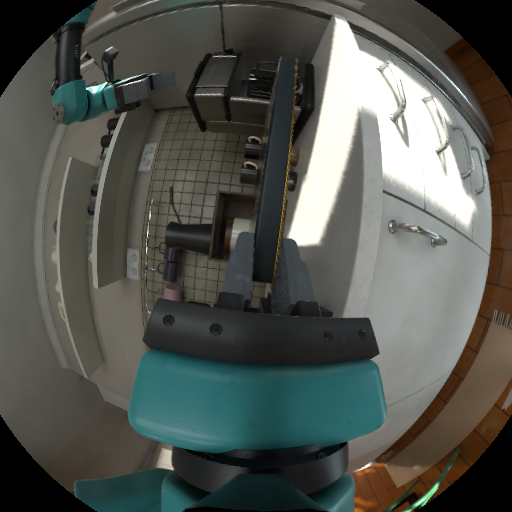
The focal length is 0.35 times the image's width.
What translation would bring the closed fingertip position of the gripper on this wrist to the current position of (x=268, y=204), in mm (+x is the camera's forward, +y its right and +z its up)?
(-14, 3, 34)

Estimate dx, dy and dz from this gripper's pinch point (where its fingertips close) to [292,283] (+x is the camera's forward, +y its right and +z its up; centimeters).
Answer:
(-4.1, 1.3, -1.4)

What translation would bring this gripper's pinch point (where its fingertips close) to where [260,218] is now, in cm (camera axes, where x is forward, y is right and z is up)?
(-1.3, -0.2, 2.4)

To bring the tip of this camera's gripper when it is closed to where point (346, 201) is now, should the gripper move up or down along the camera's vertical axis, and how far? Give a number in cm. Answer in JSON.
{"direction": "up", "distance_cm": 6.6}

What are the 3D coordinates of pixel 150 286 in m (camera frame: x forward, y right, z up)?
(0.753, -0.500, -0.145)

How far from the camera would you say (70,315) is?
0.56 meters

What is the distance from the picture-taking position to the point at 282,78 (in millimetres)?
109

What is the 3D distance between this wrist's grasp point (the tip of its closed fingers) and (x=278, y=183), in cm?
5.2

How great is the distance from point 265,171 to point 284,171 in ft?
0.04

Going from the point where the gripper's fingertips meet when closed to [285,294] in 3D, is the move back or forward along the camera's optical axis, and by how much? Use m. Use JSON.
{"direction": "back", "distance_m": 0.042}

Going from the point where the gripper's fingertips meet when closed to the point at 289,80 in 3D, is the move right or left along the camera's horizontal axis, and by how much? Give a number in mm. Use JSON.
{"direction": "right", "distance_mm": 26}

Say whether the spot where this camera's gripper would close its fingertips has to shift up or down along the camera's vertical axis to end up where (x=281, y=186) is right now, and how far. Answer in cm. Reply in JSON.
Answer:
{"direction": "up", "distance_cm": 4.7}

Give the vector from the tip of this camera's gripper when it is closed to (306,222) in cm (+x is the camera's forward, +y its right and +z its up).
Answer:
(21.4, 9.4, 6.6)

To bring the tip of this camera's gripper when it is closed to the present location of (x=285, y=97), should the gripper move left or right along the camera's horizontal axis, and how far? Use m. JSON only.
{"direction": "right", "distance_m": 0.020}

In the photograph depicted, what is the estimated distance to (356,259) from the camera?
16.9cm

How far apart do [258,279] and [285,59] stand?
0.22 meters

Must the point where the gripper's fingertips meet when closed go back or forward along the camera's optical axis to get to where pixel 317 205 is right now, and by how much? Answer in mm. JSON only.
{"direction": "forward", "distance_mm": 162}

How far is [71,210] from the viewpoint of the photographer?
1.772 ft

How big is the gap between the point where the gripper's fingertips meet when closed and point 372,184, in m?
0.15
